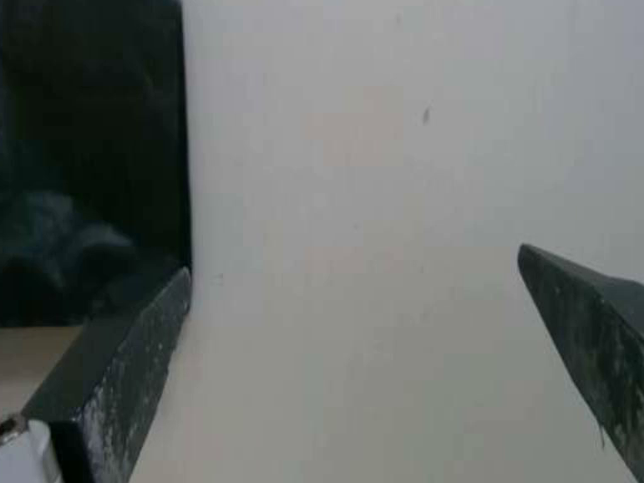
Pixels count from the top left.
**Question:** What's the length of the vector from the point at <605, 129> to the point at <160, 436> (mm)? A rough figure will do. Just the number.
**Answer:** 585

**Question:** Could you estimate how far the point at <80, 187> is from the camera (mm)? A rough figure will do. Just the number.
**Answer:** 414

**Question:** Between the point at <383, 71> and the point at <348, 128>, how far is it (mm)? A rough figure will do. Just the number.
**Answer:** 61

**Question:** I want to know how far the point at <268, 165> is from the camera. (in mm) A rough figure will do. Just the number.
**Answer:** 456

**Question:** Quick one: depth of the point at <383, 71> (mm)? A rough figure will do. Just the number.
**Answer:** 449

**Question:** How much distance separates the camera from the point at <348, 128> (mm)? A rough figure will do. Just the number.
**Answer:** 455

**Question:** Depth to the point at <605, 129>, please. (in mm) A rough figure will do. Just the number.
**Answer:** 464

